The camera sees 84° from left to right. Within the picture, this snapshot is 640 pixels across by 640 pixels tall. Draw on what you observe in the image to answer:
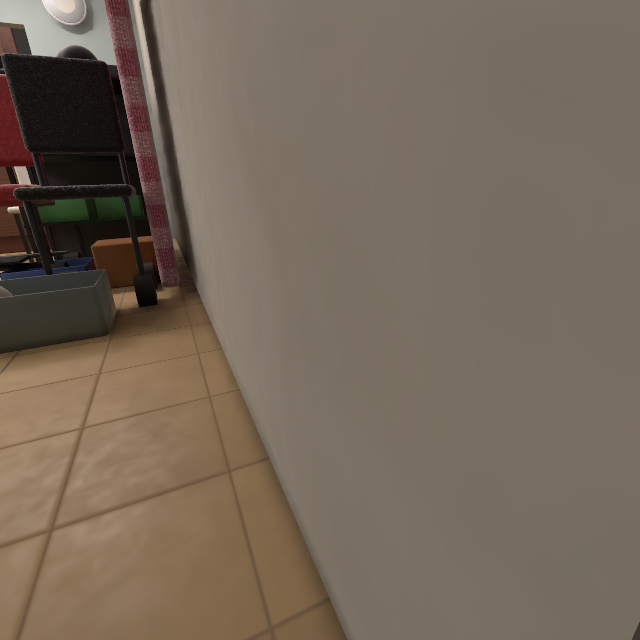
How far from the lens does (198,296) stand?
2014mm

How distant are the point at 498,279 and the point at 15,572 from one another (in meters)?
0.824

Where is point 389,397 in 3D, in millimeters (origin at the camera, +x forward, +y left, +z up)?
(254, -50, -56)

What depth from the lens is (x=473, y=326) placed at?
16.9 centimetres

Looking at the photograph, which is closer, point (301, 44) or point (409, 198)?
point (409, 198)

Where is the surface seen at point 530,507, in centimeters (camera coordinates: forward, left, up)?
(15.7, -9.4, -8.4)

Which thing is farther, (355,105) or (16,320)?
(16,320)

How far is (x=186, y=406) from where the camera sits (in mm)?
989

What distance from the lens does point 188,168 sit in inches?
51.97

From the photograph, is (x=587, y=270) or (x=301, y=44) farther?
(x=301, y=44)

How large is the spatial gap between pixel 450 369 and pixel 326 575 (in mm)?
473

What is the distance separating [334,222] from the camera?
285 mm

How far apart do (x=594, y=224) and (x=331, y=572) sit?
0.531m

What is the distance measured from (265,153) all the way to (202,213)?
0.815 meters

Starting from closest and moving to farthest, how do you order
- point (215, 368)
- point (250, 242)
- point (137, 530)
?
point (250, 242), point (137, 530), point (215, 368)

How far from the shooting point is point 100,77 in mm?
1844

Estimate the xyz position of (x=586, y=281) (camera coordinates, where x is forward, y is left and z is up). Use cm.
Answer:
(11.9, -9.1, 1.3)

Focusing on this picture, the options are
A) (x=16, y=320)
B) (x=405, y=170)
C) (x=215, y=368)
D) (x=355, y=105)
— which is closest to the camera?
(x=405, y=170)

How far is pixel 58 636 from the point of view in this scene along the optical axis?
48.3 cm

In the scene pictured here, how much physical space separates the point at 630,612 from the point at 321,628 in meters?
0.489

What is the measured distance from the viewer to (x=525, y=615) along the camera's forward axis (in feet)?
0.562

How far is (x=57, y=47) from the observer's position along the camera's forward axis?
11.755 feet

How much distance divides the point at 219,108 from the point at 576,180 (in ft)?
2.140
